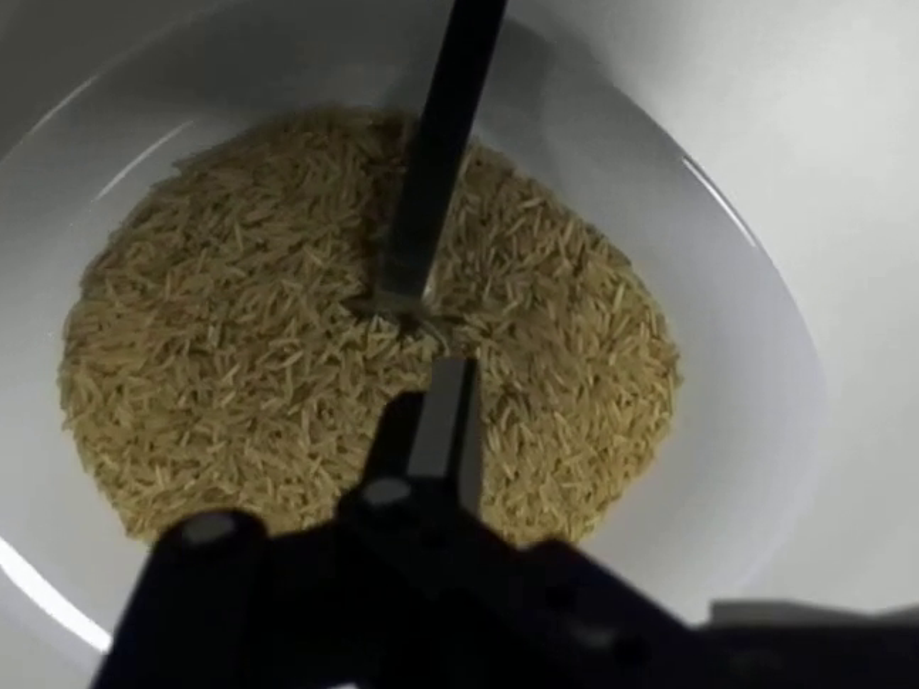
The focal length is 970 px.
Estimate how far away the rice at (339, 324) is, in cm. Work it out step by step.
True size ≈ 15.1 cm
Endpoints: (66, 323), (667, 327)
Size in pixels = √((667 - 66)² + (327 - 323)²) = 601 px
Distance from the camera = focal length × true size / size in pixels = 970 × 15.1 / 601 = 24.4 cm
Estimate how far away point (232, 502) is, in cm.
26.5
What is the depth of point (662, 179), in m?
0.230
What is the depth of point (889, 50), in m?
0.251
